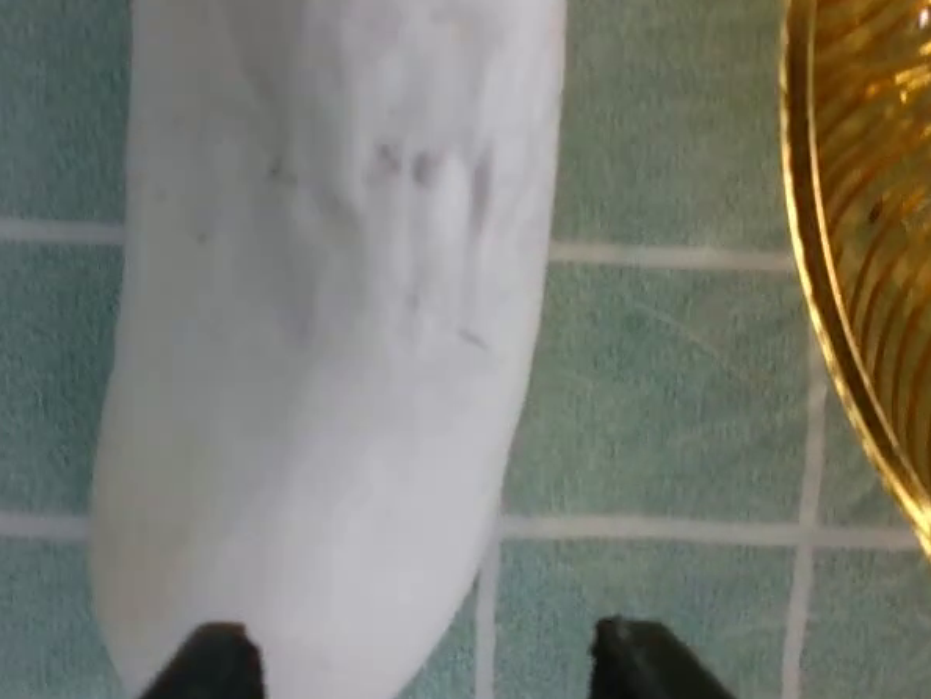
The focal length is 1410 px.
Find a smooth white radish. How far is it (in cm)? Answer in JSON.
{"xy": [336, 264], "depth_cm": 14.9}
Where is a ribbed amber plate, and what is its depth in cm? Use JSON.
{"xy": [886, 311], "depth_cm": 20.0}
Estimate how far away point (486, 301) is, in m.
0.154
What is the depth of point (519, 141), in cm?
15.3
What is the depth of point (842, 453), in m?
0.214
